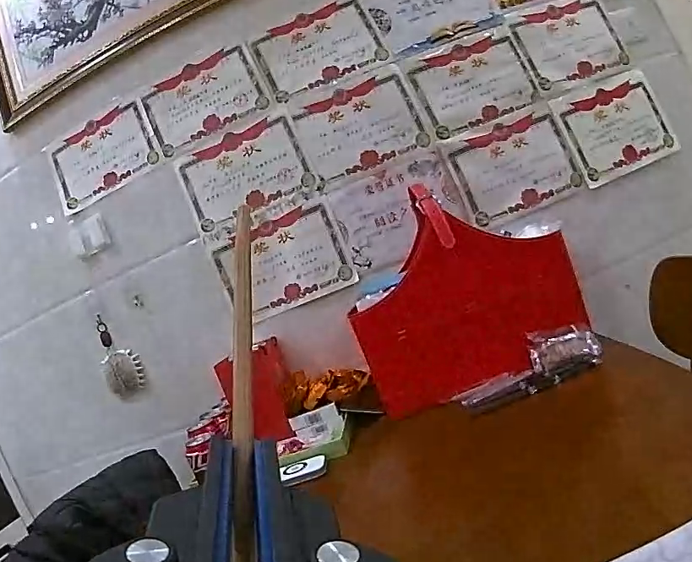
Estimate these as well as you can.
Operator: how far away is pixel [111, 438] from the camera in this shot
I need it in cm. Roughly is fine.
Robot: 115
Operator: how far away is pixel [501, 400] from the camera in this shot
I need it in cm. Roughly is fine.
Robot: 79
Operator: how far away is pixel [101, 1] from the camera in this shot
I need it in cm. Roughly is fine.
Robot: 108
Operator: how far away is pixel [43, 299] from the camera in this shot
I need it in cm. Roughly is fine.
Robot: 115
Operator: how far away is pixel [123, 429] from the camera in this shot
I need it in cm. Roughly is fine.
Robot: 115
